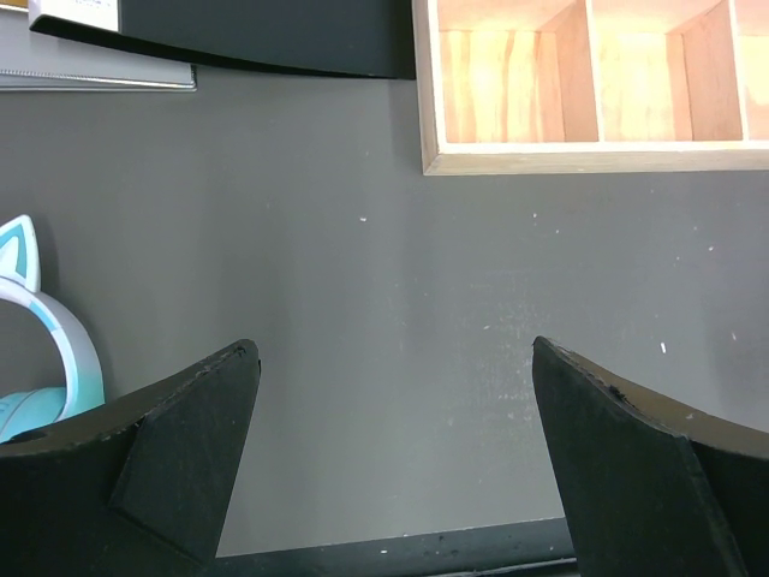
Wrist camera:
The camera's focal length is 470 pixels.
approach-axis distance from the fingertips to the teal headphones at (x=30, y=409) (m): 0.031
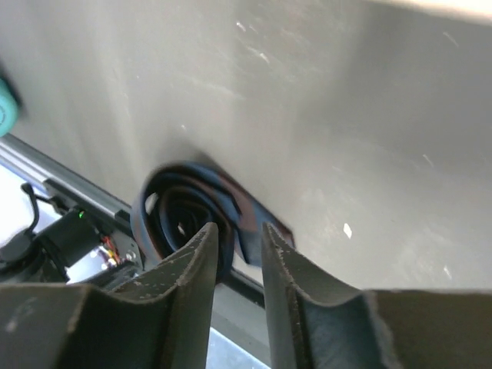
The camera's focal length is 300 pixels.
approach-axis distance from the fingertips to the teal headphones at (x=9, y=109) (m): 0.214
